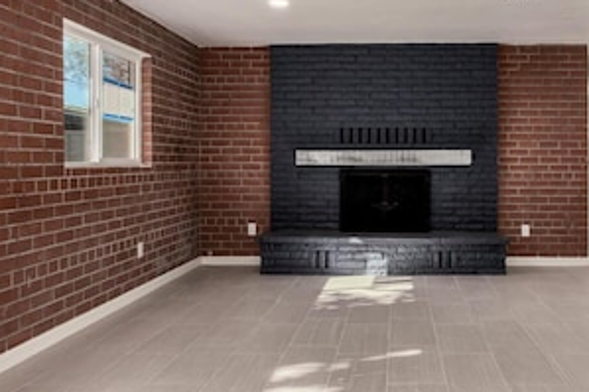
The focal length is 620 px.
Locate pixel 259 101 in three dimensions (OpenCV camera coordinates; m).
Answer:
(-0.36, -1.07, 7.05)

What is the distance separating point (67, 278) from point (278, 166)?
3.00m

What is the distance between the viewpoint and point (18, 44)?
12.8 feet

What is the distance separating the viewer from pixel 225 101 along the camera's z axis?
711 cm

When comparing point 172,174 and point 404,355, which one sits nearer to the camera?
point 404,355

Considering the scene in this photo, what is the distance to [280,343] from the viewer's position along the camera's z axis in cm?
405

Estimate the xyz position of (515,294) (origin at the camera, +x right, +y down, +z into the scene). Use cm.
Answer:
(192, 85, 518)

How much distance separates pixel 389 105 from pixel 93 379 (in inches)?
167

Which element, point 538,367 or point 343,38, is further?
point 343,38

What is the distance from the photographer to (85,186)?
465cm

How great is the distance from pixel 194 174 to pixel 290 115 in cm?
122

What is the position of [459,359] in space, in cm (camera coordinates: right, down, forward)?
(97, 94, 353)

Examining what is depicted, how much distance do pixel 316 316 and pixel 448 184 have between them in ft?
8.72

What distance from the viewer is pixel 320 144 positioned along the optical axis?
22.6 ft

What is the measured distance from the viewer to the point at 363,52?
6.73 m

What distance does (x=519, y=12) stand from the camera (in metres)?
5.06

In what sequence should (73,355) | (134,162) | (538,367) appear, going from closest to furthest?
1. (538,367)
2. (73,355)
3. (134,162)

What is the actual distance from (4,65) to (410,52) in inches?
163

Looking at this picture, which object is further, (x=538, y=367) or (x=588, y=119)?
(x=588, y=119)

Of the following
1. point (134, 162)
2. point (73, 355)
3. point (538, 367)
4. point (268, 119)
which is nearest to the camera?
point (538, 367)

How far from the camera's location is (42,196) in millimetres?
4134

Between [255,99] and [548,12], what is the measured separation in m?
3.35

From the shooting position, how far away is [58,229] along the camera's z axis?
430cm
